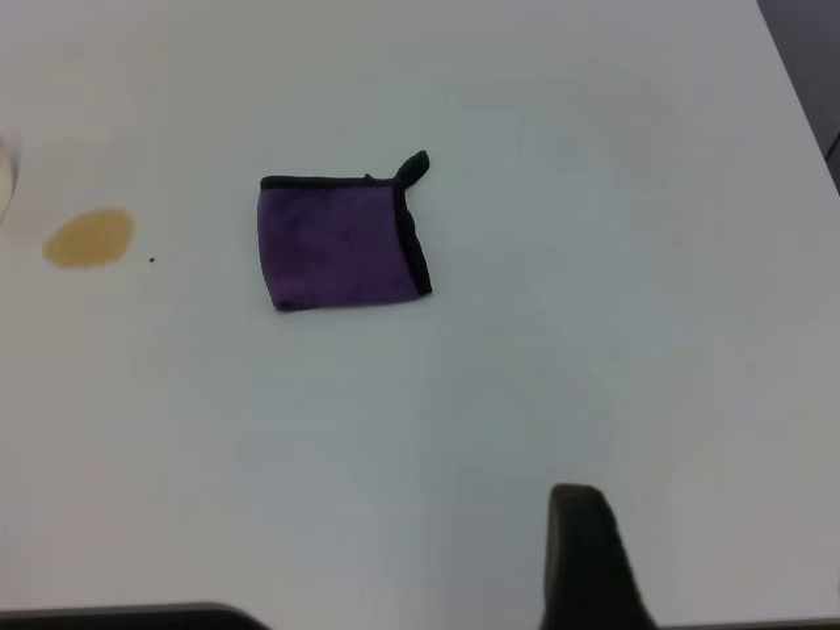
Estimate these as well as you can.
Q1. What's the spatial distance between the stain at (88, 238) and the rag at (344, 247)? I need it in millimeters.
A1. around 191 millimeters

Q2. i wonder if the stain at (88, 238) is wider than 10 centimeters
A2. no

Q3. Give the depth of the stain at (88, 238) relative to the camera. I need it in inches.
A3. around 23.4 inches

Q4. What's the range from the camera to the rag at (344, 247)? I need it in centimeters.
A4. around 57.9 centimeters

